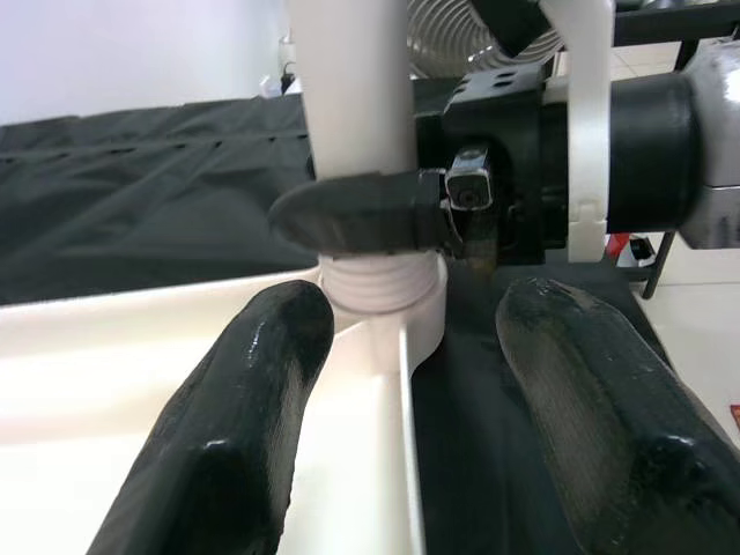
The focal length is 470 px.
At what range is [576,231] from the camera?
13.9 cm

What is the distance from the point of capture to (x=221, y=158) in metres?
0.367

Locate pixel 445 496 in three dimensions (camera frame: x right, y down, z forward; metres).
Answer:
(0.023, 0.072, 0.154)

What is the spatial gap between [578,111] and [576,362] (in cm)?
8.4

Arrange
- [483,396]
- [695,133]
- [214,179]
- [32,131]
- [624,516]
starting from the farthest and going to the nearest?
[32,131] > [214,179] > [483,396] > [695,133] > [624,516]

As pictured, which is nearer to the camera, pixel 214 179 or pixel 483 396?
pixel 483 396

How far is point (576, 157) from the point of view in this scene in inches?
5.10

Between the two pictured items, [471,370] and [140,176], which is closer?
[471,370]

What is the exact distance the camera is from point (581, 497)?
0.068m

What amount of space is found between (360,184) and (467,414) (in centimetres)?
9.4

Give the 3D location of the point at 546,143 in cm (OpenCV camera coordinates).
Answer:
(4.9, -3.8, 13.4)

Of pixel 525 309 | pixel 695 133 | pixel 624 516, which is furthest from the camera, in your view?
pixel 695 133

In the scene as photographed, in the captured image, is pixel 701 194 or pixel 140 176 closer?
pixel 701 194

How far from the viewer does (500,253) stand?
0.155 metres

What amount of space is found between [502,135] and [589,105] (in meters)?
0.024

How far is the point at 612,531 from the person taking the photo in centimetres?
6.3

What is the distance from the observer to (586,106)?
12.5 centimetres

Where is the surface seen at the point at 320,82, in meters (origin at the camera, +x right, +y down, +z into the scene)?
(-0.018, -0.063, 0.152)

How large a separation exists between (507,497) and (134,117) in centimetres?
49.1

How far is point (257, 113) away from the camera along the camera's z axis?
433 millimetres

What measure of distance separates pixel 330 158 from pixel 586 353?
0.119m

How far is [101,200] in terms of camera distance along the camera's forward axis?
0.341 metres
